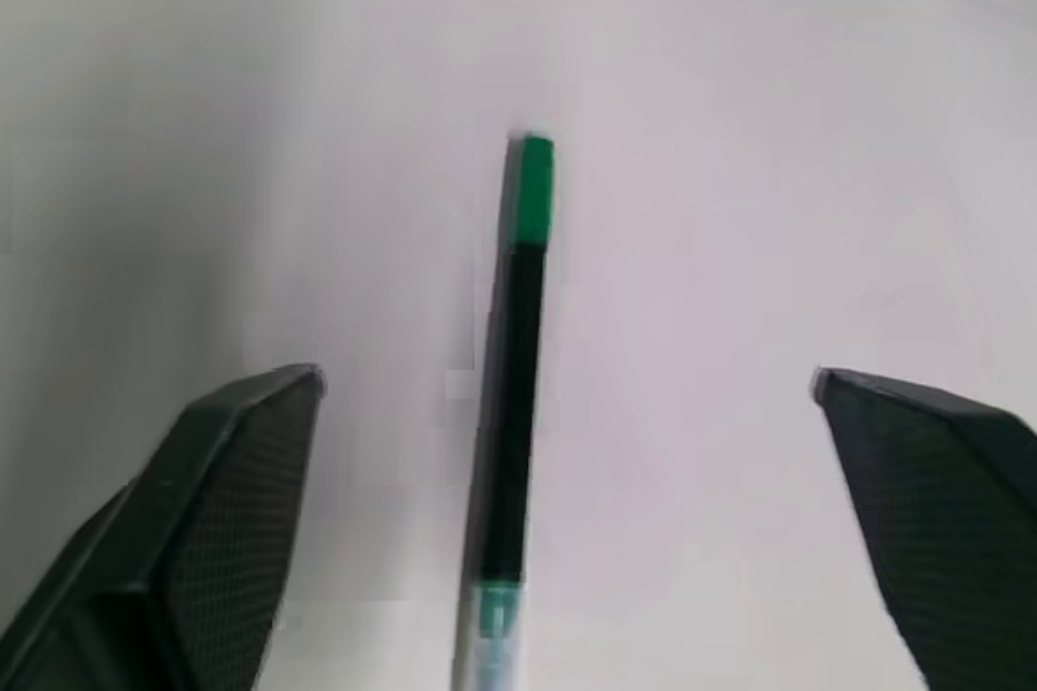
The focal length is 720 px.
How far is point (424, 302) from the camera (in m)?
0.169
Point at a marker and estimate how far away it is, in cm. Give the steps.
Pixel: (511, 432)
Edge pixels: (488, 448), (531, 451)
Size in the image = √((531 − 488)² + (451 − 448)²) = 43 px
True size ≈ 1.0 cm
Distance = focal length × true size ÷ size in the image = 720 × 1.0 ÷ 43 = 16.7 cm
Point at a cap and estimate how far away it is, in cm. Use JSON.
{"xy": [493, 681], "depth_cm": 14.2}
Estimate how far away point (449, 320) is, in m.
0.169
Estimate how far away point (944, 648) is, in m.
0.075
